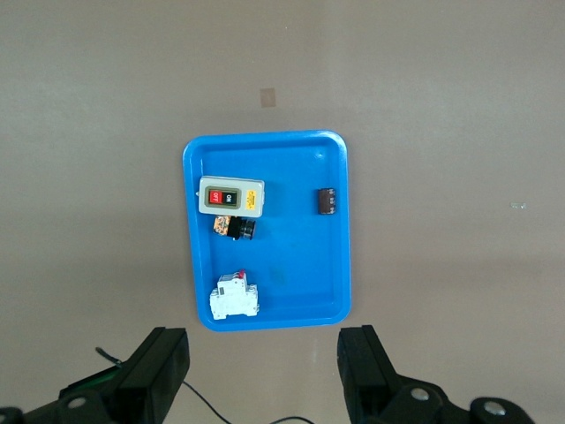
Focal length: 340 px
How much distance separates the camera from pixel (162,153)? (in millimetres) Around 569 mm.
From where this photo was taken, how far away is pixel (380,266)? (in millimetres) The camera is 614 mm from pixel (380,266).
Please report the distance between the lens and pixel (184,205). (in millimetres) Approximately 584 mm.
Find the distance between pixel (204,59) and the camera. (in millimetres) Estimated at 547 mm.
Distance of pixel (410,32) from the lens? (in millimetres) The depth is 550 mm.
